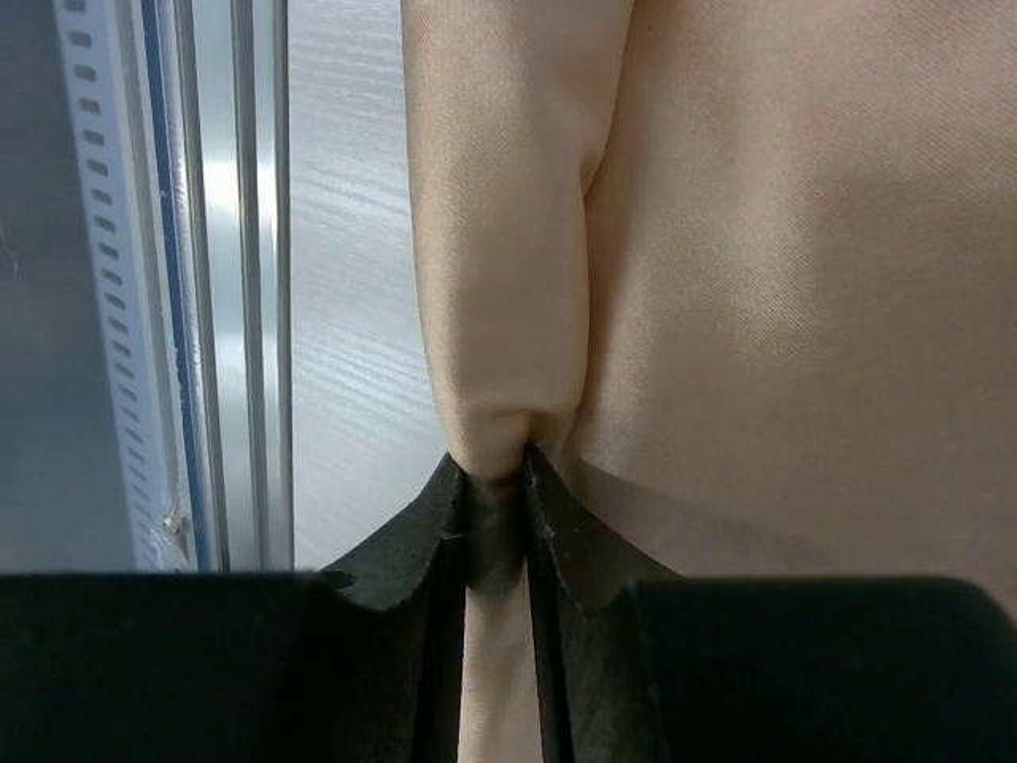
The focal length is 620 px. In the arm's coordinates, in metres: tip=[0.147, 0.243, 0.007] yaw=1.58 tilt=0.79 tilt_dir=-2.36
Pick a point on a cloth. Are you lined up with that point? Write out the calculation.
Cloth: at (715, 226)
Going straight down, the gripper lands at: (515, 458)
Error right in the picture ≈ 0.046 m
Error up in the picture ≈ 0.059 m
Picture right, in the arm's axes = (cos(yaw), sin(yaw)) = (cos(1.58), sin(1.58)) = (-0.009, 1.000)
Picture up, in the arm's axes = (-sin(yaw), cos(yaw)) = (-1.000, -0.009)
Move = error right * picture right + error up * picture up = 0.046 * (-0.009, 1.000) + 0.059 * (-1.000, -0.009) = (-0.059, 0.045) m
New position = tip + move = (0.147, 0.243) + (-0.059, 0.045) = (0.088, 0.288) m
Length of the move = sqrt((-0.059)^2 + 0.045^2) = 0.074 m
Lined up (within 0.02 m)? 0.074 >= 0.02, so no
